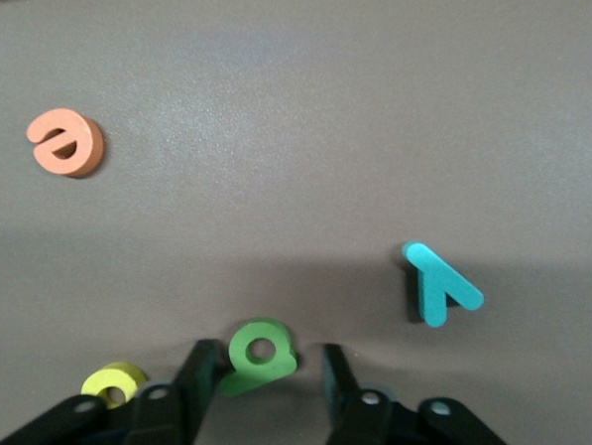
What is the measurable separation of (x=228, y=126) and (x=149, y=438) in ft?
0.362

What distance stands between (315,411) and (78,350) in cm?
10.2

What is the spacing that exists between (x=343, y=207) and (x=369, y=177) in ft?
0.051

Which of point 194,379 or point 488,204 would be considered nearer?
point 194,379

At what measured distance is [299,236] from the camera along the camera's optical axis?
0.505ft

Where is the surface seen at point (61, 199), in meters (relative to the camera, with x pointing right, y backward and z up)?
(-0.097, -0.158, 0.010)

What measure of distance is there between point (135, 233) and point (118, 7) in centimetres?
9.2

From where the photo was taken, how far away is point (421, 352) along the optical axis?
0.153m

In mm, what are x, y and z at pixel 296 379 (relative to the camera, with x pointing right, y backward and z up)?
(0, -156, -64)

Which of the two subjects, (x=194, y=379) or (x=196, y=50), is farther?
(x=196, y=50)

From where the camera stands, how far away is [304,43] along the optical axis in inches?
5.97

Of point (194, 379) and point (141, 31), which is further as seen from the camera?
point (141, 31)

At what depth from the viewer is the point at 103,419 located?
0.354 feet

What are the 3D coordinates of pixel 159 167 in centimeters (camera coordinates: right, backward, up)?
(-5.6, -15.6, 2.2)

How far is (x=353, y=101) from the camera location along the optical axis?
0.497 ft

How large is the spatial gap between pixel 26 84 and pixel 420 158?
0.164 metres

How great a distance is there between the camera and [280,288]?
0.509ft

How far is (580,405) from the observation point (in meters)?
0.151

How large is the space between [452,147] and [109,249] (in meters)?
0.145

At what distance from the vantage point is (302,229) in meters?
0.154

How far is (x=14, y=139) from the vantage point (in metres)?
0.158
